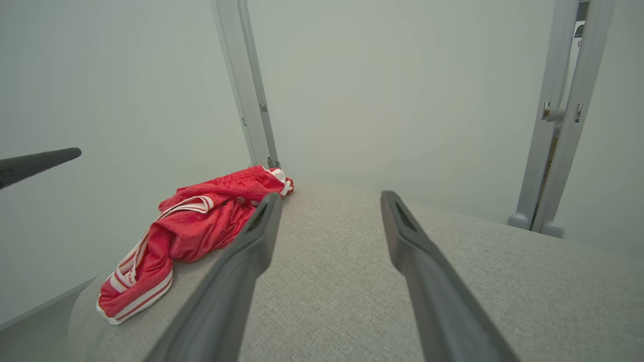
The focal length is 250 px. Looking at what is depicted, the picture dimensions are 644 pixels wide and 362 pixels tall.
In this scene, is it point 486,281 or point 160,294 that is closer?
point 486,281

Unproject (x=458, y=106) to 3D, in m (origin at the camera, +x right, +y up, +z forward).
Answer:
(0.328, 0.179, 0.602)

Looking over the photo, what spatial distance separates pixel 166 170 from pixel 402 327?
3.218ft

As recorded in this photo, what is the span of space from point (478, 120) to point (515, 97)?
8.3 centimetres

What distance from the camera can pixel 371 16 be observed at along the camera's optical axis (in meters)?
0.666

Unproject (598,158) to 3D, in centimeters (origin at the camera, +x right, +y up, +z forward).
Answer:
(53.3, 4.3, 46.2)

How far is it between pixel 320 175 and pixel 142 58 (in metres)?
0.753

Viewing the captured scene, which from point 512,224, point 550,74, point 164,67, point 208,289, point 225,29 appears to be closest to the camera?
point 208,289

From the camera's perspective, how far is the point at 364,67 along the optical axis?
0.735 m

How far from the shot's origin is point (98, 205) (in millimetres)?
828

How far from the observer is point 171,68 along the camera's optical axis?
0.884 meters

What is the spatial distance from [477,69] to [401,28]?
0.703 ft

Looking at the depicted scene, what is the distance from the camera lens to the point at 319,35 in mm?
801

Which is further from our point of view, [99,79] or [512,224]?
[99,79]

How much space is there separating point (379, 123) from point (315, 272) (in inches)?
22.42

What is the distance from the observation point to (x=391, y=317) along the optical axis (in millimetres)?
246

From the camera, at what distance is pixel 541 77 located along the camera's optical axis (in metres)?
0.480

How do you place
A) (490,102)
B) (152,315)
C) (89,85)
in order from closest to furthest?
(152,315) → (490,102) → (89,85)

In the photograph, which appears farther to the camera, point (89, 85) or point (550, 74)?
point (89, 85)

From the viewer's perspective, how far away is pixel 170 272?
0.337 m

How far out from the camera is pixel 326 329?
24.5cm

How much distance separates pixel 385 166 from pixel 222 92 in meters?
0.729

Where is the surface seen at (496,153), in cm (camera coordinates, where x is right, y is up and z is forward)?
(40.9, 6.3, 58.1)
